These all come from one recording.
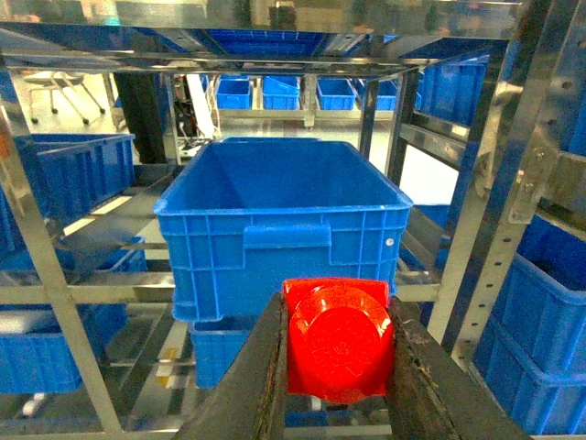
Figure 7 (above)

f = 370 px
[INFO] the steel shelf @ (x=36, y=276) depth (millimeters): 618
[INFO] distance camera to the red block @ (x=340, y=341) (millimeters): 82
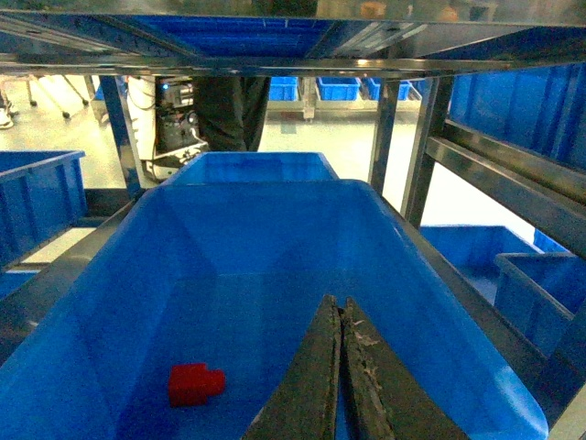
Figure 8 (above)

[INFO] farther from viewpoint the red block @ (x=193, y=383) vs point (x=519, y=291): point (x=519, y=291)
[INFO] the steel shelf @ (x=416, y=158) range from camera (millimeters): 961
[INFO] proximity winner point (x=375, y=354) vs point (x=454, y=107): point (x=375, y=354)
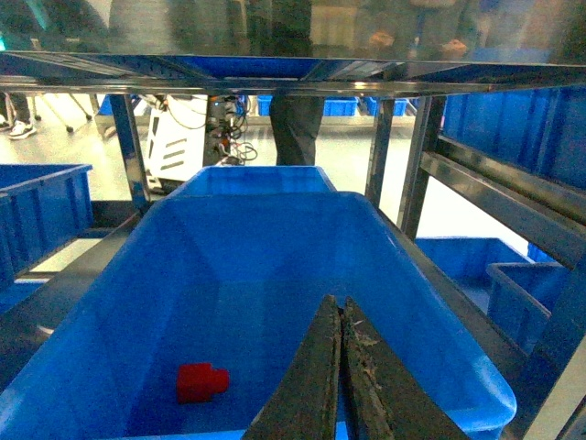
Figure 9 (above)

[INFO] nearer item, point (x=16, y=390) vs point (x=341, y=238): point (x=16, y=390)
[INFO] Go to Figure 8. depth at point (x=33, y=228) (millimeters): 793
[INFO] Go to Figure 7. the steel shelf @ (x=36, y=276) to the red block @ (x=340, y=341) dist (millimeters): 700
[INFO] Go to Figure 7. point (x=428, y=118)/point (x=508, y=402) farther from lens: point (x=428, y=118)
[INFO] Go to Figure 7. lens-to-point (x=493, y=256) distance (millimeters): 648
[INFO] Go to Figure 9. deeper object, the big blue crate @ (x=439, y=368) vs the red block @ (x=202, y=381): red block
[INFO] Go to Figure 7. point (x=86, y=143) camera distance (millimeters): 910
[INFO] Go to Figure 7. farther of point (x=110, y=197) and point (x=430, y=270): point (x=110, y=197)
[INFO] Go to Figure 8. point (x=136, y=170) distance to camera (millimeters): 958
